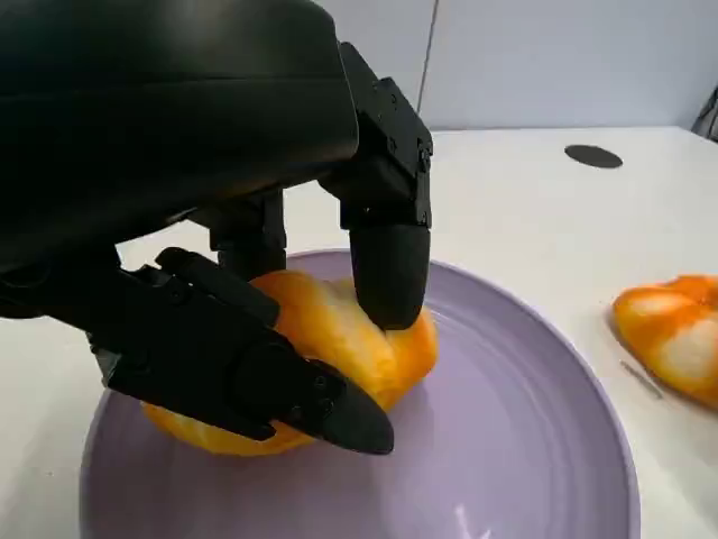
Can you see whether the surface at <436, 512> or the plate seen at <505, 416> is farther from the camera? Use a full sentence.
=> From the camera's viewpoint, the farther of the surface at <436, 512> and the plate seen at <505, 416> is the plate seen at <505, 416>.
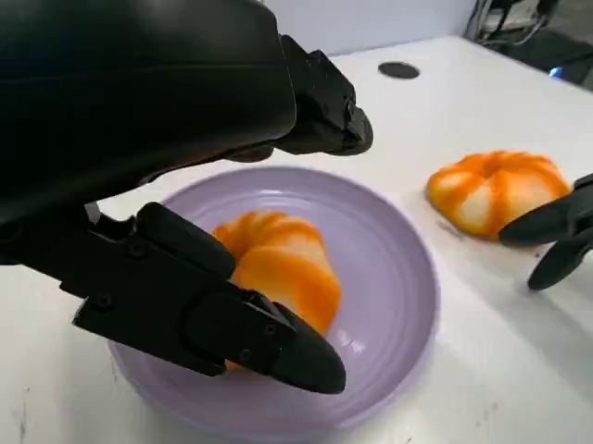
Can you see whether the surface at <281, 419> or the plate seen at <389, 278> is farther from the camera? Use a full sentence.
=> From the camera's viewpoint, the farther of the surface at <281, 419> and the plate seen at <389, 278> is the plate seen at <389, 278>.
